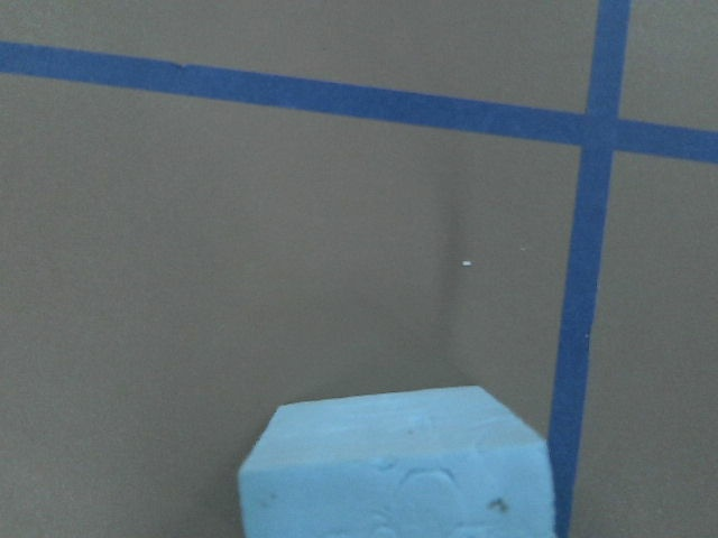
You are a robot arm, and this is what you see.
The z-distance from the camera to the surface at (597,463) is 159 mm.
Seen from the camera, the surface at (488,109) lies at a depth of 161 mm.
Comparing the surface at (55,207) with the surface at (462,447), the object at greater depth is the surface at (55,207).
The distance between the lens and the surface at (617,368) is 159 mm.
